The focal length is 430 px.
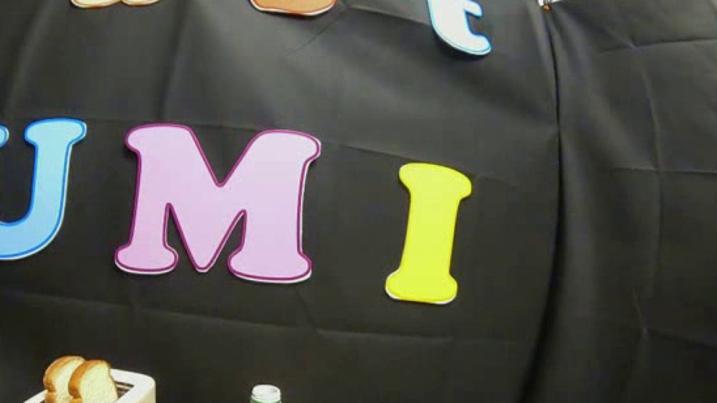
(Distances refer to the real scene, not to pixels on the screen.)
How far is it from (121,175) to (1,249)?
287 millimetres

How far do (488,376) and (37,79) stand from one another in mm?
1217

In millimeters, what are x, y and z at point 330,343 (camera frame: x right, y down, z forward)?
(-47, 301, 752)

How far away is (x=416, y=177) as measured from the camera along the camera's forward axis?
0.868 meters

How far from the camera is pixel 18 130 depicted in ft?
2.019

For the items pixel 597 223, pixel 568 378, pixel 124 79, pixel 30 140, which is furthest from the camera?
pixel 597 223

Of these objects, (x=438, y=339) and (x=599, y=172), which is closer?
(x=438, y=339)

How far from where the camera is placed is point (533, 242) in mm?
950

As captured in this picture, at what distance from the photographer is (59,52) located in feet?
2.204

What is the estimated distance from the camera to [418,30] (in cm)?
96.0

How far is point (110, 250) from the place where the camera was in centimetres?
65.3

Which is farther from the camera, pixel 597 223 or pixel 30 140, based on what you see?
pixel 597 223

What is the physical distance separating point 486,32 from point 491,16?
0.308ft

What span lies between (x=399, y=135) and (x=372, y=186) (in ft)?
0.476

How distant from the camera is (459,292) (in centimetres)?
86.0

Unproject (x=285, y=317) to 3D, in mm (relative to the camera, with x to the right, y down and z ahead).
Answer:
(-130, 239, 734)

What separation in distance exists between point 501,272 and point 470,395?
0.317m

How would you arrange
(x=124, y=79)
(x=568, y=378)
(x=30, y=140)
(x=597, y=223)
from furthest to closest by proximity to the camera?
(x=597, y=223), (x=568, y=378), (x=124, y=79), (x=30, y=140)

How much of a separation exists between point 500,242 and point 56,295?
3.031 feet

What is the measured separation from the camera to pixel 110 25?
2.365 feet

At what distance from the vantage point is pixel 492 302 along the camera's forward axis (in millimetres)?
884

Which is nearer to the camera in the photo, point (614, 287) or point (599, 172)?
point (614, 287)

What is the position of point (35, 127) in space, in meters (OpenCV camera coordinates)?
(-0.596, -0.202, 0.632)
